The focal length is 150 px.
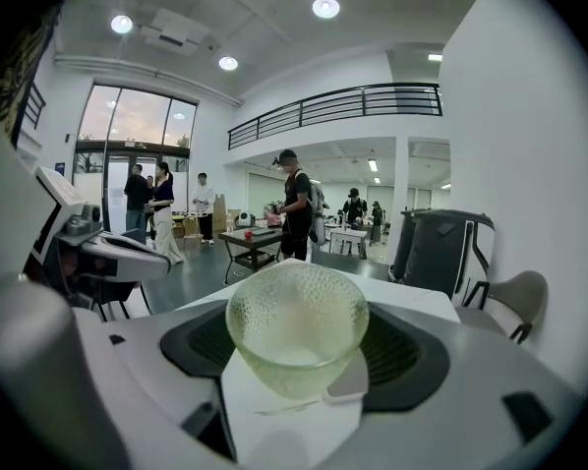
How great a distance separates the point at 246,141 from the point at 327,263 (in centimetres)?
457.0

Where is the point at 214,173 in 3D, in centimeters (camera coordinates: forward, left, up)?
(476.1, 285.7, 219.4)

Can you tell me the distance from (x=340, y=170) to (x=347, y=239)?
3478 mm

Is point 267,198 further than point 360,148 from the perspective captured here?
Yes

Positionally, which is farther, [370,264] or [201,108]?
[201,108]

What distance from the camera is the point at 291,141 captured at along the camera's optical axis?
324.1 cm

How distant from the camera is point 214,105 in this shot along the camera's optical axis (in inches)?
155.24

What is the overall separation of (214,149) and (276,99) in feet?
8.960

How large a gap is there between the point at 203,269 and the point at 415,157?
5.081m

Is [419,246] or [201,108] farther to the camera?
[201,108]

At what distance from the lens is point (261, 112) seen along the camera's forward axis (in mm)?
3787

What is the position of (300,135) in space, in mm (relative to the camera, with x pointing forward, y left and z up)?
(3087, -139, 2345)

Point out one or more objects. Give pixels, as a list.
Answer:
- cup (295, 338)

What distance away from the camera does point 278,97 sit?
3.366 m

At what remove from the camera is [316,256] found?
298.1 centimetres

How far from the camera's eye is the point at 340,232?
9.609 feet

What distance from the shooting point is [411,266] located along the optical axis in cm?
110.3

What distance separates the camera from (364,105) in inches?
88.97
